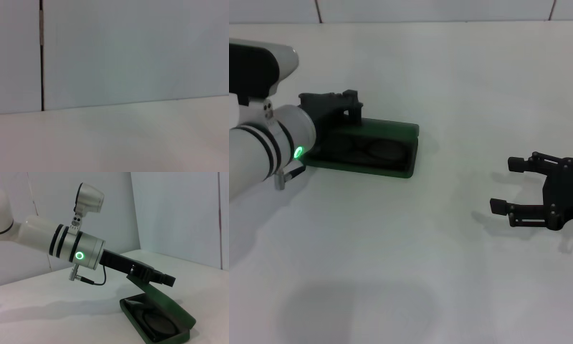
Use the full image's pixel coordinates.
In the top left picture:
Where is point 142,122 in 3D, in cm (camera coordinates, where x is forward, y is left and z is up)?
(34.0, -4.8, -5.6)

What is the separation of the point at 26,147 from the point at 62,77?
0.354ft

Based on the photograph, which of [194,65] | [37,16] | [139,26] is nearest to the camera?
[37,16]

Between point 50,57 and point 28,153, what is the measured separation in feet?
0.42

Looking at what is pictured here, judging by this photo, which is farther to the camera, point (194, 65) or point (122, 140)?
point (194, 65)

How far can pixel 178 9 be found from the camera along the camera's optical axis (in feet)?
1.07

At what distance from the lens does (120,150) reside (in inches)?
11.16

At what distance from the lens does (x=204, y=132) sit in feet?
1.11

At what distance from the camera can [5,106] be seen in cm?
31.7

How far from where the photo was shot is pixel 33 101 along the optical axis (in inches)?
12.92

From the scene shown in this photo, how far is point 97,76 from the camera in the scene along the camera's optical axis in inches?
13.44

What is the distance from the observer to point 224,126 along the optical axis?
36.2 cm

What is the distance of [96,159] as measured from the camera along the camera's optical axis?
0.27 metres

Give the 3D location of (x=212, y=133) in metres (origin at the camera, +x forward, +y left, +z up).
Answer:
(0.340, -0.155, -0.073)

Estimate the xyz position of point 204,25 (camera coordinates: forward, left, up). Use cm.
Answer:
(35.7, -14.9, 9.9)

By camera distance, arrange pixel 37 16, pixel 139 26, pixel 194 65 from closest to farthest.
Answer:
pixel 37 16, pixel 139 26, pixel 194 65

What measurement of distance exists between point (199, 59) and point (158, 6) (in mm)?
136

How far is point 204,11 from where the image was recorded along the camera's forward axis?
13.51 inches

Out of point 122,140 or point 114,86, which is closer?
point 122,140

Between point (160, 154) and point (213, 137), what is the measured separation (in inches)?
4.04

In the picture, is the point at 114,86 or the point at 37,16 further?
the point at 114,86

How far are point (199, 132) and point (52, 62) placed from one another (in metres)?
0.24

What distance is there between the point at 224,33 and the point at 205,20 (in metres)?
0.05
